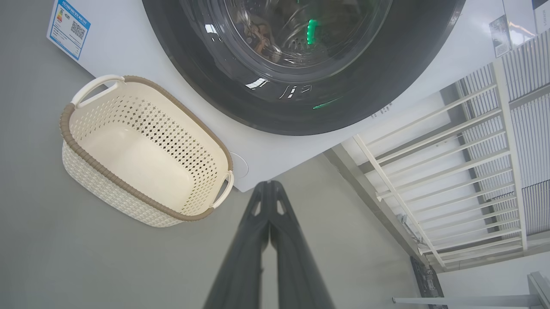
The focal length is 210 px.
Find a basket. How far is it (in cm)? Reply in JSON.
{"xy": [148, 159], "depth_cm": 48.7}
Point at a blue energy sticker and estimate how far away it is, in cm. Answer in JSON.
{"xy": [71, 25], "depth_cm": 37.0}
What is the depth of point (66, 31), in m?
0.38
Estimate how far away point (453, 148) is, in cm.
139.2
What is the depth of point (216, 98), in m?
0.39
